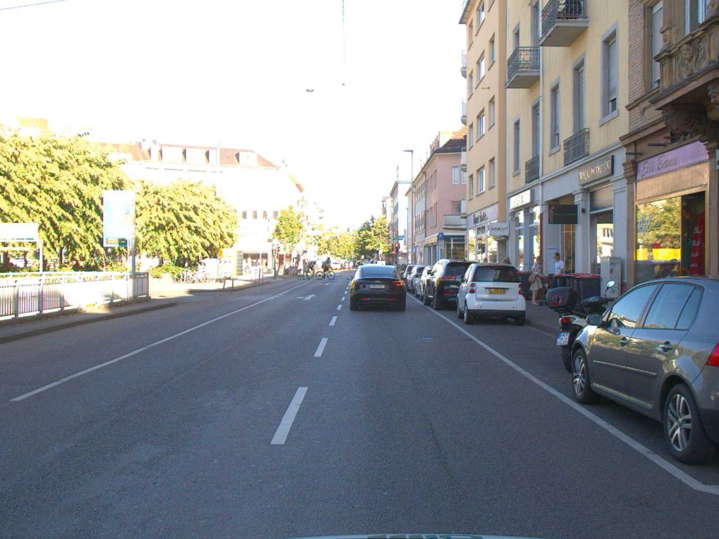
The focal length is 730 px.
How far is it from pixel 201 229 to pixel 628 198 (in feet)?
122

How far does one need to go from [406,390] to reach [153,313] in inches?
655

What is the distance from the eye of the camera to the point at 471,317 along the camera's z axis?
18772 millimetres

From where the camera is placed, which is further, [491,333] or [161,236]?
[161,236]

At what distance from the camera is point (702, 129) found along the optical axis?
1388cm

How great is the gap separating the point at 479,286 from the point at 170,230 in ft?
114

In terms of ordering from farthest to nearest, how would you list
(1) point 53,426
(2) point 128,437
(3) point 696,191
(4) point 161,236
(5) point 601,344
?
1. (4) point 161,236
2. (3) point 696,191
3. (5) point 601,344
4. (1) point 53,426
5. (2) point 128,437

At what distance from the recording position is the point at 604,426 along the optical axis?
6890mm

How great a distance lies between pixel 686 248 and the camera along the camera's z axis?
1664 cm

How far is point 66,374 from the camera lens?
10252 mm

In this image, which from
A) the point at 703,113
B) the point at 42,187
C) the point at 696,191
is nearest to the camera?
the point at 703,113

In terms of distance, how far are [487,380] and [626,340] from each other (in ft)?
10.0

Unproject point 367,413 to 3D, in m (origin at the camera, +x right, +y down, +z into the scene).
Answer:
(0.09, 1.41, 7.46)

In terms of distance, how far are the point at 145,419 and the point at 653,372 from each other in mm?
4782

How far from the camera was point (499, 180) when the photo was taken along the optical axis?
122ft

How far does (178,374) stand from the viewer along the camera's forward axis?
9.94 meters

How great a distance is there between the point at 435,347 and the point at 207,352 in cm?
408

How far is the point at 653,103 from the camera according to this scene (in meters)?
17.2

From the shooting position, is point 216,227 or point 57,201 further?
point 216,227

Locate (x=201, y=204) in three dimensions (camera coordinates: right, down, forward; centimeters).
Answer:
(-1135, -447, 5267)

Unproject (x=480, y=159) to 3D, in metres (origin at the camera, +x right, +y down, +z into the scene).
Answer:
(7.18, -6.23, 42.91)

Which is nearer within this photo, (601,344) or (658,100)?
(601,344)

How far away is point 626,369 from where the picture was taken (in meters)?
7.16
